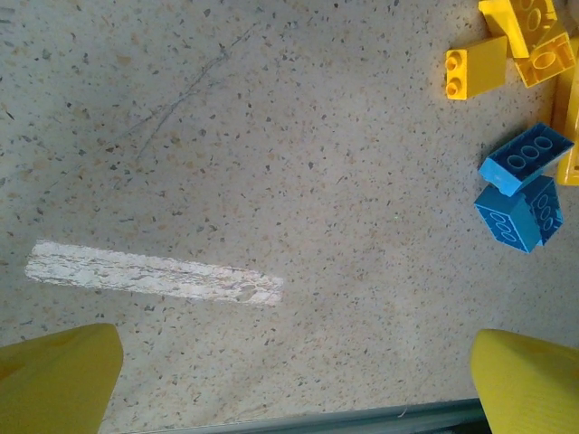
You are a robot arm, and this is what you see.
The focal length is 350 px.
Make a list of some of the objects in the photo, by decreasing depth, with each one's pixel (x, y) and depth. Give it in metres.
1. blue toy brick: [540, 194]; 0.297 m
2. blue toy brick: [510, 221]; 0.278 m
3. yellow toy brick: [565, 108]; 0.275 m
4. blue toy brick: [513, 166]; 0.262 m
5. yellow toy brick: [555, 55]; 0.245 m
6. yellow toy brick: [472, 70]; 0.224 m
7. yellow toy brick: [524, 23]; 0.220 m

